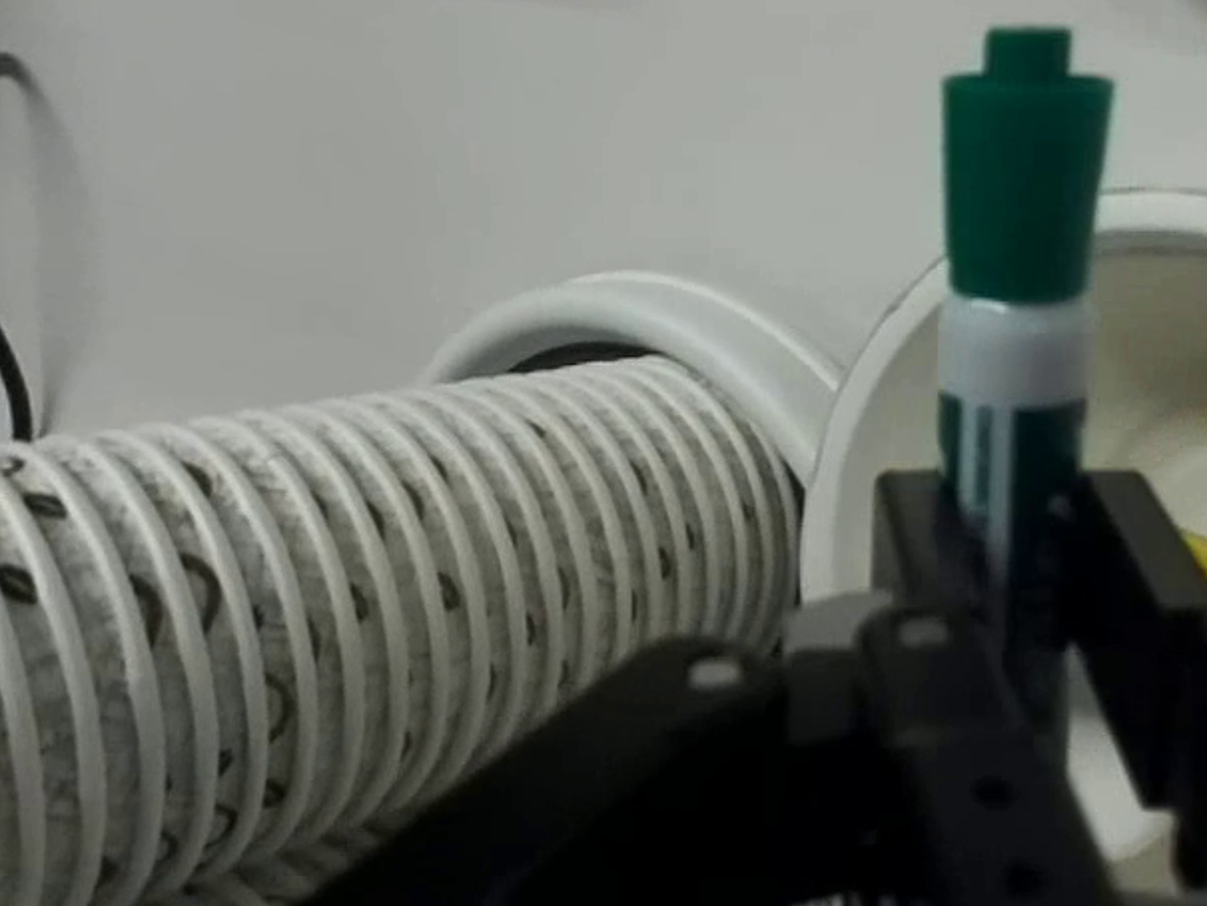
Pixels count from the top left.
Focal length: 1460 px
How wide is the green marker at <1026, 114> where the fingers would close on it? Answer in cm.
1.6 cm
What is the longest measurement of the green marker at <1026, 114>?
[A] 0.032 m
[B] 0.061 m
B
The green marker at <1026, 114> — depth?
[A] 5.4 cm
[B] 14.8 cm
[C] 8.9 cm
B
